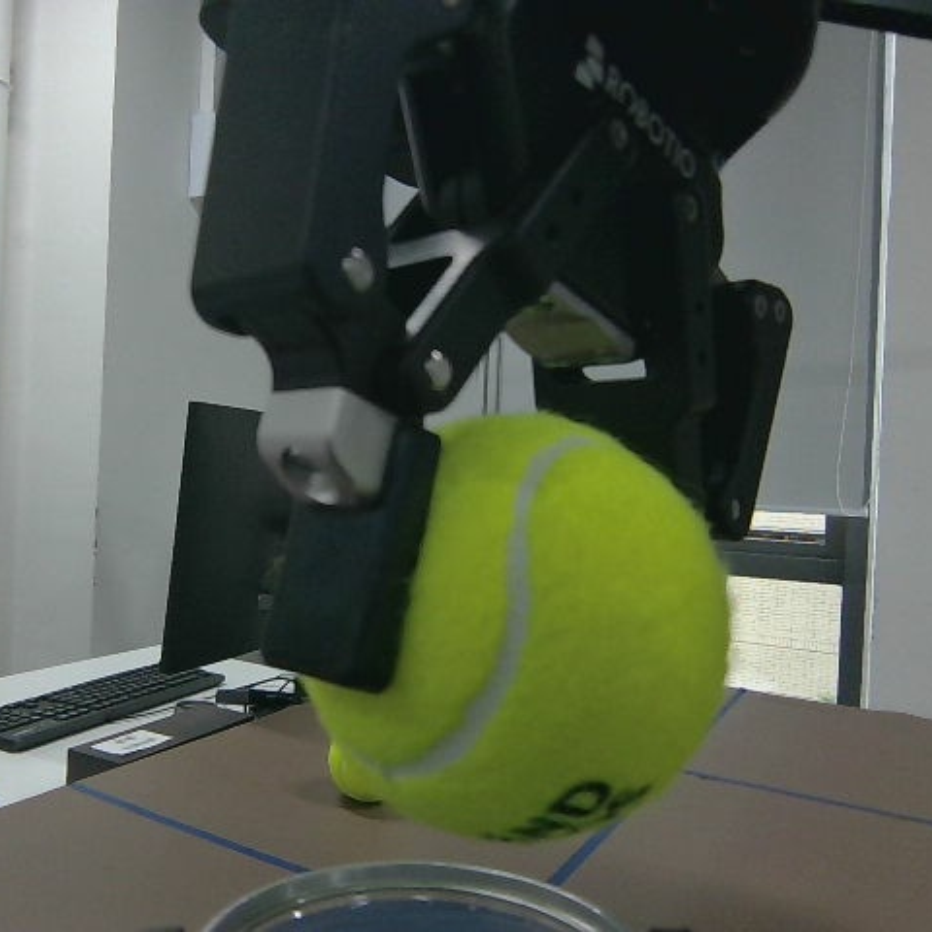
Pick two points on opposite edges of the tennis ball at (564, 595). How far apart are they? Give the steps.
Actual span ~ 6.2 cm
Edge pixels: (441, 825), (638, 459)
Span in the image = sqrt((638 - 441)**2 + (825 - 459)**2) = 416 px
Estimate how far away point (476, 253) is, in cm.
14.2
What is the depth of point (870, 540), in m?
2.214
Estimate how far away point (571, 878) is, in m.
0.636
